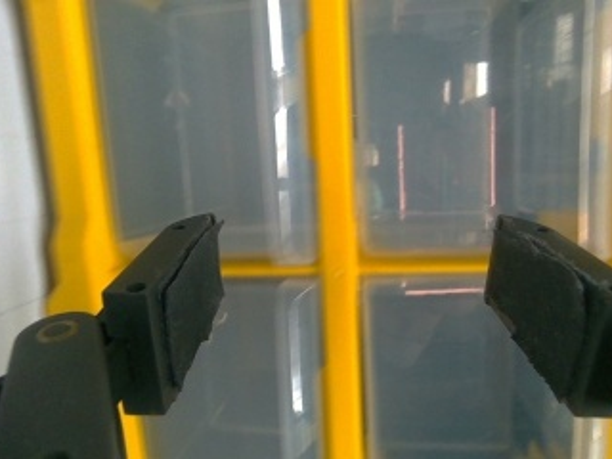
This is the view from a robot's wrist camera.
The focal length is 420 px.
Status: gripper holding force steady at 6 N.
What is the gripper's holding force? 6 N
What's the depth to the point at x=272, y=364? 162 millimetres from the camera.
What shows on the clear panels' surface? The clear panels show shiny reflections and bright streaks of light.
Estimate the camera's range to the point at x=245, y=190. 158 millimetres from the camera.
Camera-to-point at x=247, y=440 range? Maybe 169 millimetres.
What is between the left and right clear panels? A vertical yellow bar is between the left and right clear panels.
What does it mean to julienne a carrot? Cut it into thin matchstick strips.
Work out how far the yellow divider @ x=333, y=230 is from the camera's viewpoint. Around 144 millimetres.
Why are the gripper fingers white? They aren't white; they're black.
